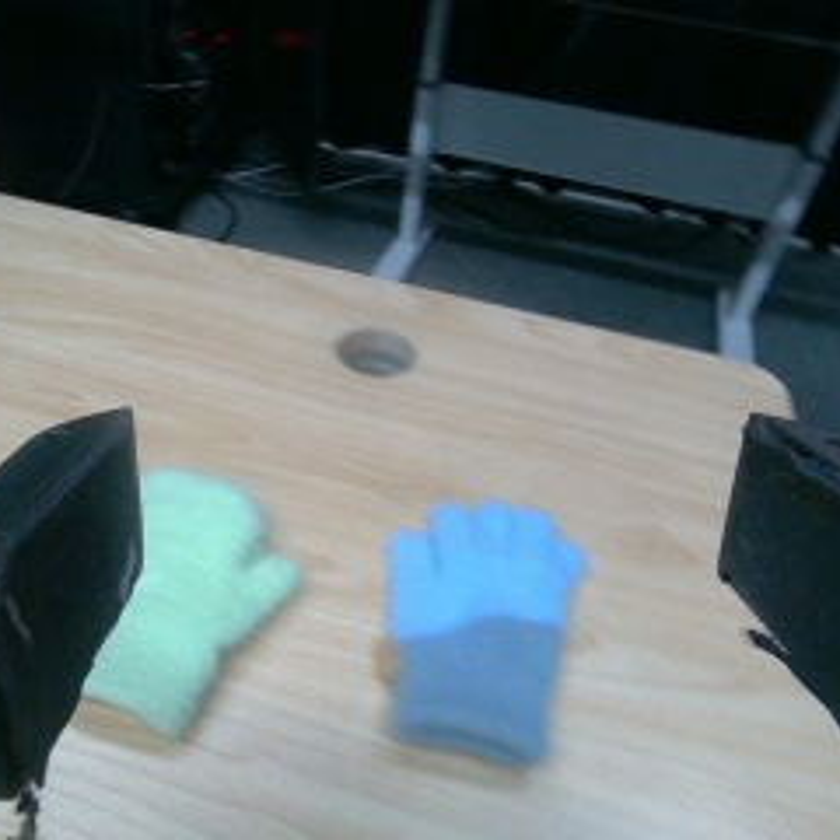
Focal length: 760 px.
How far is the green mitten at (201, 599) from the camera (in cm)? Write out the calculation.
True size: about 10.6 cm
Opposite edges: (164, 734), (233, 485)
Size in the image = sqrt((233 - 164)^2 + (734 - 485)^2) = 258 px
Distance = focal length * true size / size in the image = 760 * 10.6 / 258 = 31.2 cm
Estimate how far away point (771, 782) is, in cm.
28.0
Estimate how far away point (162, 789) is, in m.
0.262
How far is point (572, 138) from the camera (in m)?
1.564
